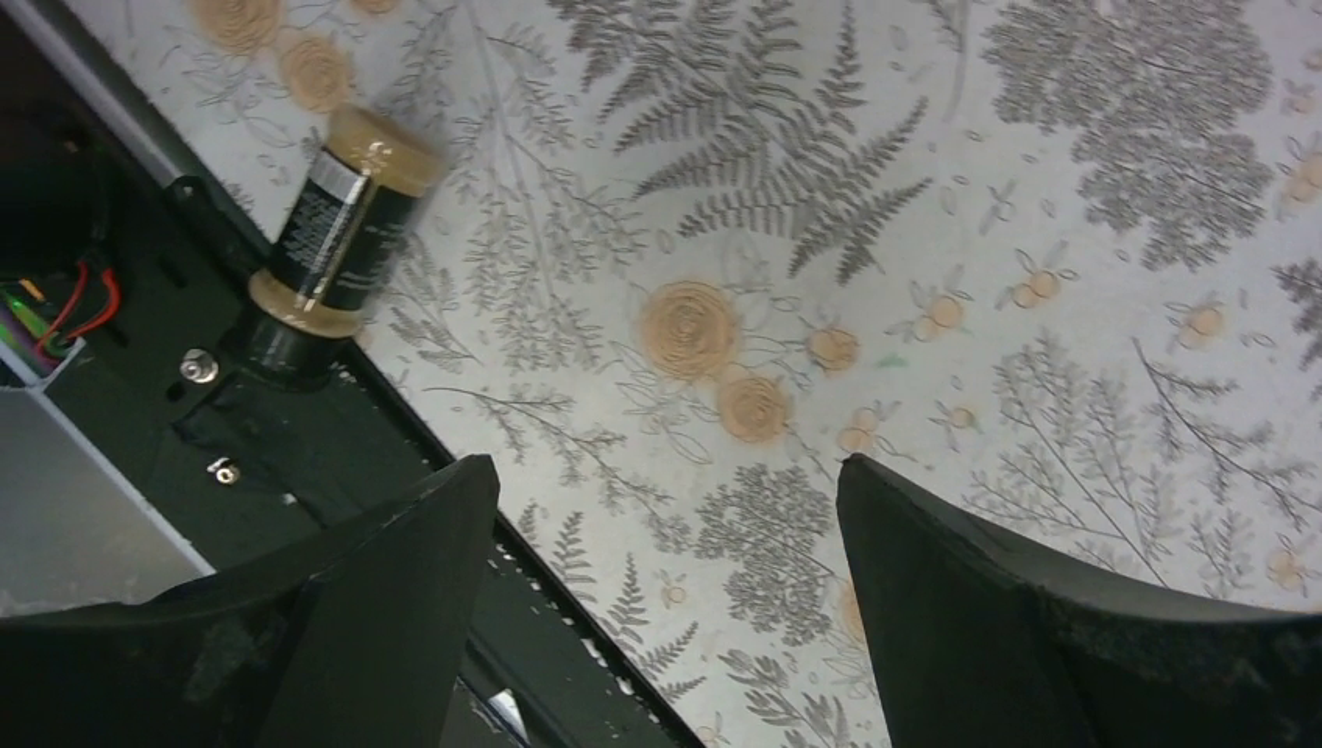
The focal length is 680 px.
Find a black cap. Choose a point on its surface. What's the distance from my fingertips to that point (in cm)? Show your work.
Where the fingertips would meet: pixel (663, 464), depth ≈ 14.9 cm
Black cap: pixel (287, 357), depth ≈ 24.8 cm
Ahead = object depth − fingertip depth = 24.8 − 14.9 = 9.9 cm
Right of the fingertips ≈ -14.0 cm
Down from the fingertips ≈ -2.7 cm
Total distance = √(ahead² + right² + down²) = √(9.9² + (-14.0)² + (-2.7)²) = 17.4 cm
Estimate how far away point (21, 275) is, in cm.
25.4
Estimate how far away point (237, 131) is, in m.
0.267
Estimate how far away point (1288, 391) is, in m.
0.252
